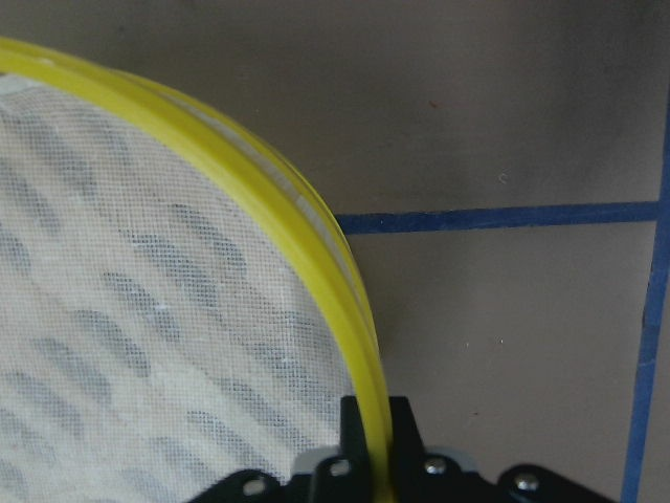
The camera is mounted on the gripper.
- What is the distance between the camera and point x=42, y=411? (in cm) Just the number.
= 19.9
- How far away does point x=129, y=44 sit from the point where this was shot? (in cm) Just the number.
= 21.7
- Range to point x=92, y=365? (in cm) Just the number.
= 19.3
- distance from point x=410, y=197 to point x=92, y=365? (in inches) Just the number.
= 6.2
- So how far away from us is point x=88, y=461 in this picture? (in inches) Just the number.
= 8.0
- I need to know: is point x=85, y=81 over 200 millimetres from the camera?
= no
